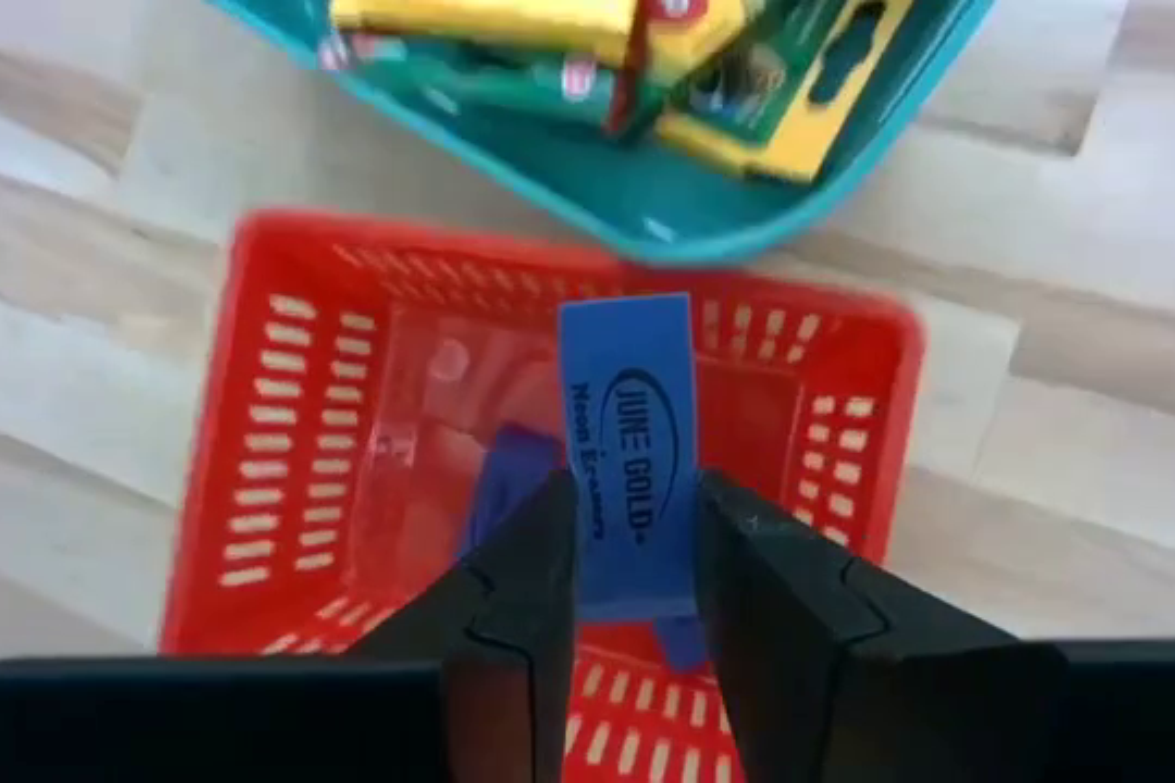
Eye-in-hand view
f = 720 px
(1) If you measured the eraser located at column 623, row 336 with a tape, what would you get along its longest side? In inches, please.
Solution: 1.9 inches
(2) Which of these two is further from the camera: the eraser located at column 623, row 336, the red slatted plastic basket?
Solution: the red slatted plastic basket
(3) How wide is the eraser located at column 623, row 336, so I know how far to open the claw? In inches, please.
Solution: 0.7 inches
